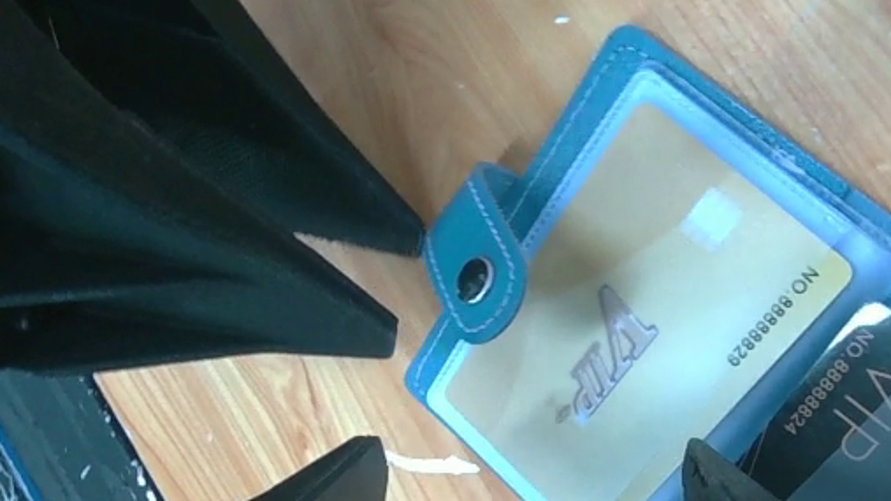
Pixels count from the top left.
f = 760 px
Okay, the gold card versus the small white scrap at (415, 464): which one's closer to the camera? gold card
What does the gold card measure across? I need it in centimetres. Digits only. 5.3
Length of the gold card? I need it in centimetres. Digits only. 8.4
